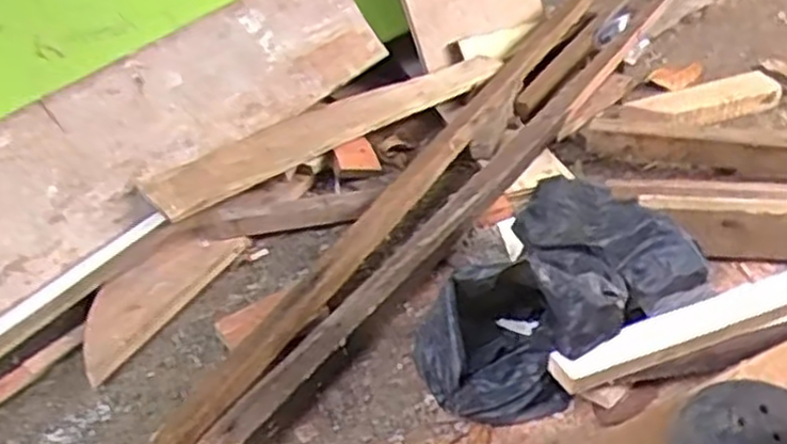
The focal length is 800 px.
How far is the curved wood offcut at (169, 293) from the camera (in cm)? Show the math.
Edge pixels: (89, 383), (245, 237)
Actual span ≈ 22.5 cm
Span in pixels = sqrt((245 - 89)^2 + (383 - 237)^2) = 214 px
Distance from the camera = focal length * actual span / span in pixels = 800 * 22.5 / 214 = 84.1 cm
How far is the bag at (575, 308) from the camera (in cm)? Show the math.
Edge pixels: (437, 402), (672, 221)
Actual span ≈ 27.0 cm
Span in pixels = sqrt((672 - 437)^2 + (402 - 221)^2) = 297 px
Distance from the camera = focal length * actual span / span in pixels = 800 * 27.0 / 297 = 72.7 cm
